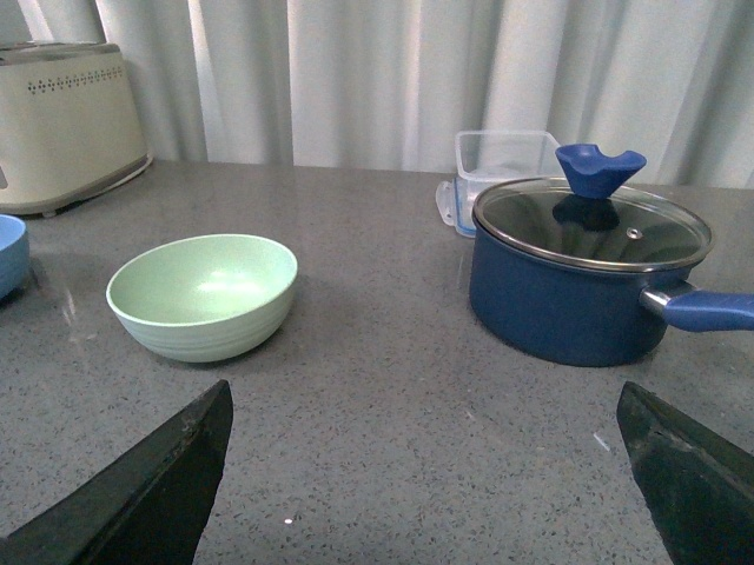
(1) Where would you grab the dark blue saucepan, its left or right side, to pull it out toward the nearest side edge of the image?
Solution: Right.
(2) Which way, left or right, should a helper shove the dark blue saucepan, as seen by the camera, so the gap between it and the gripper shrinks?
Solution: Left.
